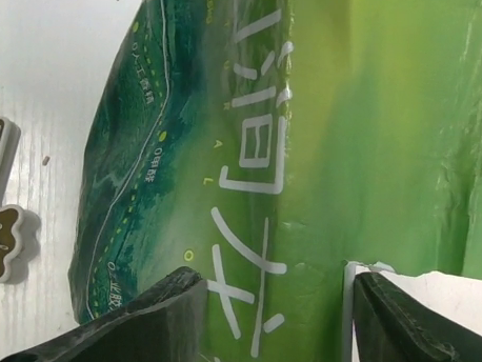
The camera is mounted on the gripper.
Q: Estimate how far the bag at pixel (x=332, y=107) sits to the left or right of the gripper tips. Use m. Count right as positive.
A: 0.016
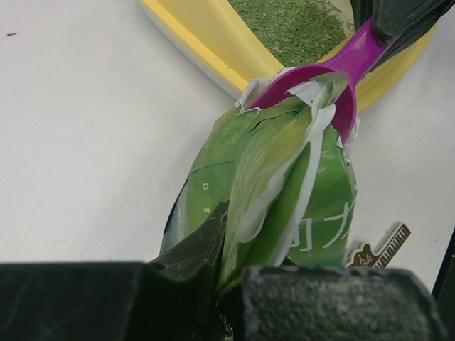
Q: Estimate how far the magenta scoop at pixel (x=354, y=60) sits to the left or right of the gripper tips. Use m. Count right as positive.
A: 0.072
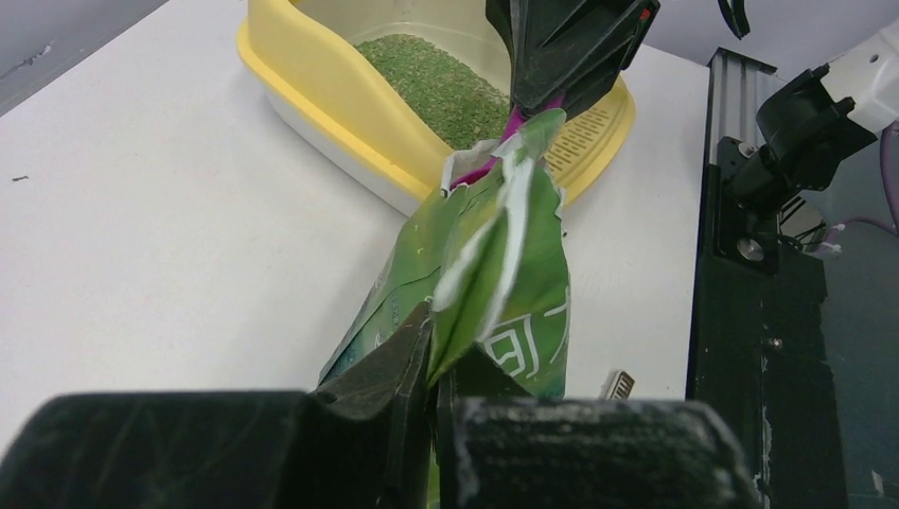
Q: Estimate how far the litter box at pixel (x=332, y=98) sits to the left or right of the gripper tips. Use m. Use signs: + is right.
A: -0.099
